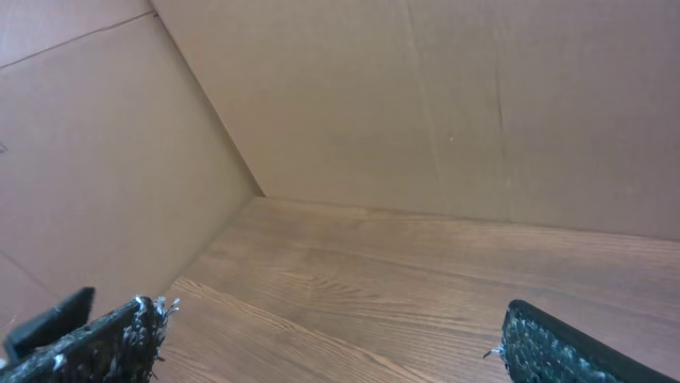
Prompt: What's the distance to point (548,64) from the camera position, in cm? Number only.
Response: 53.2

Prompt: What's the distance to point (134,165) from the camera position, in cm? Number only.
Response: 96.7

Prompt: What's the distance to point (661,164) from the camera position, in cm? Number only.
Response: 54.1

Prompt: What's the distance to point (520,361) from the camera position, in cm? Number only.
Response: 8.6

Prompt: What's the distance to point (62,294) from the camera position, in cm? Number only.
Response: 85.6

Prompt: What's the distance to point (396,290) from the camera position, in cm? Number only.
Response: 73.6

